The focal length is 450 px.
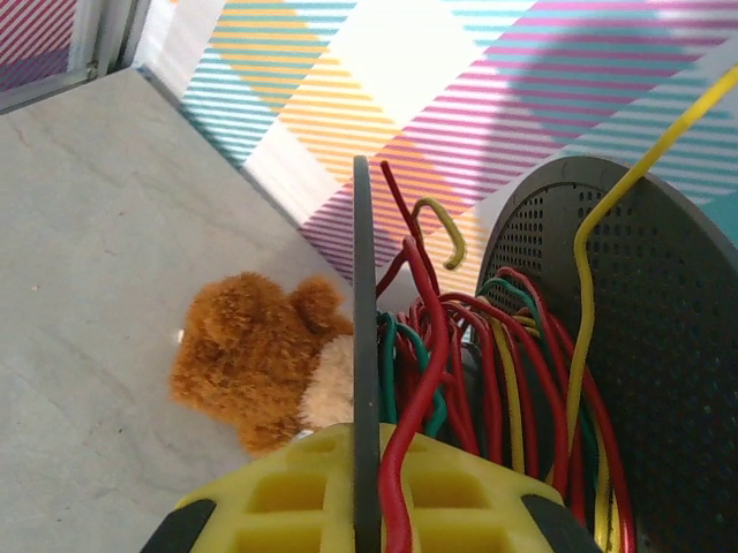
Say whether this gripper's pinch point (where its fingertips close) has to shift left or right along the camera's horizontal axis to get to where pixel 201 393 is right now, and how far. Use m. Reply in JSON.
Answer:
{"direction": "left", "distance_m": 0.107}

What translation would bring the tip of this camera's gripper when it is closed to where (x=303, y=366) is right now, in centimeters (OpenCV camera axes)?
(-4.3, 3.0, 23.7)

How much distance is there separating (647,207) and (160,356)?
343 mm

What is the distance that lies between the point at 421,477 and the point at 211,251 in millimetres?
377

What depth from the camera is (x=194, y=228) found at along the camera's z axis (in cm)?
41.2

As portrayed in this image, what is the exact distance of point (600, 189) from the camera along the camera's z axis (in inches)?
4.89

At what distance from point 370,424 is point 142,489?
1.019 feet

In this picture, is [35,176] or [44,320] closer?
[44,320]

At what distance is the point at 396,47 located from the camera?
0.332 m

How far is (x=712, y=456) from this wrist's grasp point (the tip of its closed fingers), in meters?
0.072

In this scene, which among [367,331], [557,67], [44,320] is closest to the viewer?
[367,331]

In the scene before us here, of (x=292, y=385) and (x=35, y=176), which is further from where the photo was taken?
(x=35, y=176)

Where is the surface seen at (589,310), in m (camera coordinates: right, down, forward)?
(0.066, 0.009, 0.131)

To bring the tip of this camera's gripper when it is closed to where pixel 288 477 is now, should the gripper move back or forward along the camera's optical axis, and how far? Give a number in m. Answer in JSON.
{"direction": "back", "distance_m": 0.022}

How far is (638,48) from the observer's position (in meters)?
0.268

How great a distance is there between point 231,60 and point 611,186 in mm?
379

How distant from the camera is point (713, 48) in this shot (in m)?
0.254

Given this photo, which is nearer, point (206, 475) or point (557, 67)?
point (557, 67)

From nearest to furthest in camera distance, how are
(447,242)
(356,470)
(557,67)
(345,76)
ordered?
(356,470), (557,67), (345,76), (447,242)

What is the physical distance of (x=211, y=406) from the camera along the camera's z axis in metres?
0.311

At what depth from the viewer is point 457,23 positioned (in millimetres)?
304

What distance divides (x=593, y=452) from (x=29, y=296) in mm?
357

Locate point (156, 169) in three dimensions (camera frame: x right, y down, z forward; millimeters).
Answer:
(-189, -99, 412)

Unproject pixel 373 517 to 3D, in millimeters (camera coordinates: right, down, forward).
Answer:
(1, 32, 60)

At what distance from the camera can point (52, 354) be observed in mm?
311

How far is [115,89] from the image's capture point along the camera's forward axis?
41.9 cm

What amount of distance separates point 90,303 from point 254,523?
0.338m
